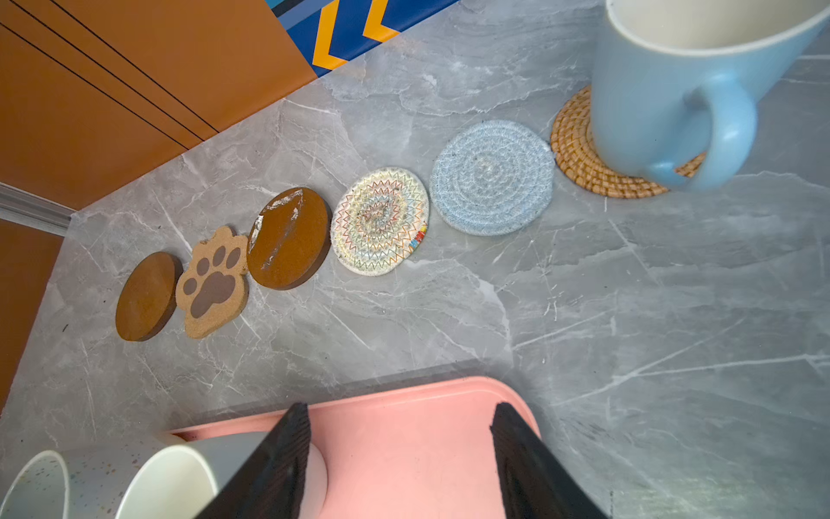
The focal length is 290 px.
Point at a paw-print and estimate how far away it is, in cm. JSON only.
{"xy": [211, 289], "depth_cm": 33.8}
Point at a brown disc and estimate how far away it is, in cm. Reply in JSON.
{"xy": [289, 244], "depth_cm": 30.8}
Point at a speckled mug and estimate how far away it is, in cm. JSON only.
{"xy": [73, 483], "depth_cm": 19.3}
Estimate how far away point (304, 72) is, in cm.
43.1
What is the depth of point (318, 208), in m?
0.309
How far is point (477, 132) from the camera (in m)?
0.271
